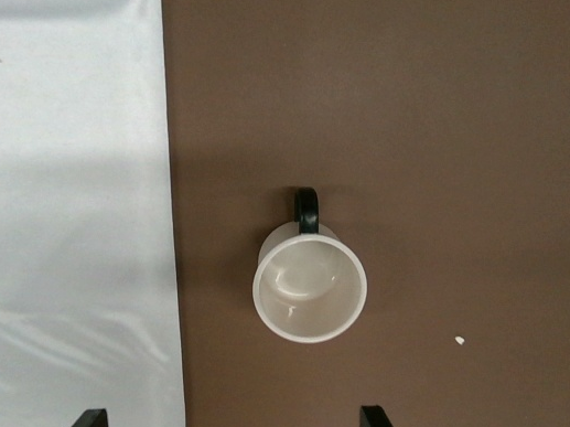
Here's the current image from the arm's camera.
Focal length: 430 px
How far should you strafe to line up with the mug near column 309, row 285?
Right 6.0 centimetres.
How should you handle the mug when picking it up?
Grip it gently but firmly by the handle or rim, so it doesn't slip or chip.
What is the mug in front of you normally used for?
Holding drinks
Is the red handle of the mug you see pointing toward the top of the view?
It points that way, but it's black, not red.
